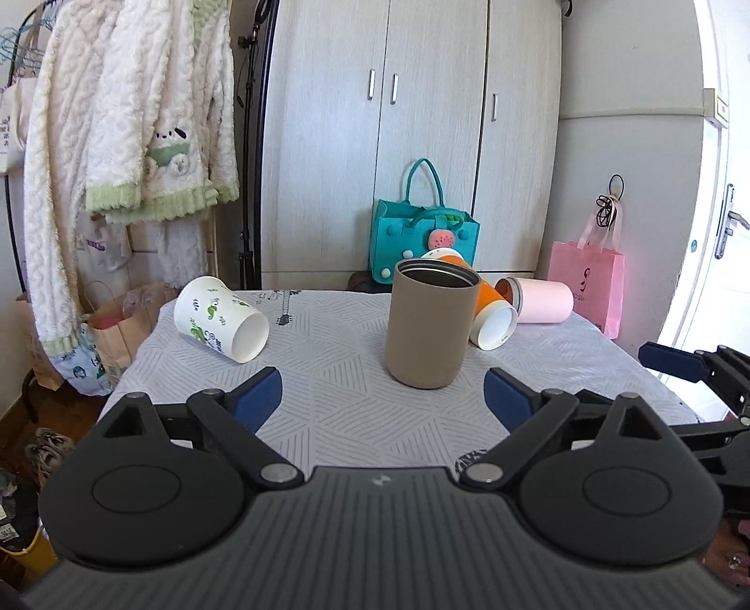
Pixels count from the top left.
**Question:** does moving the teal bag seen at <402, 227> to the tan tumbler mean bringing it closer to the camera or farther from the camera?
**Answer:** closer

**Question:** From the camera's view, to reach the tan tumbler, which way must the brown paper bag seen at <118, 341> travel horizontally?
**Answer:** right

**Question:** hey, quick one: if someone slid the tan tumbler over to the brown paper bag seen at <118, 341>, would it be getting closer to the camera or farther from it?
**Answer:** farther

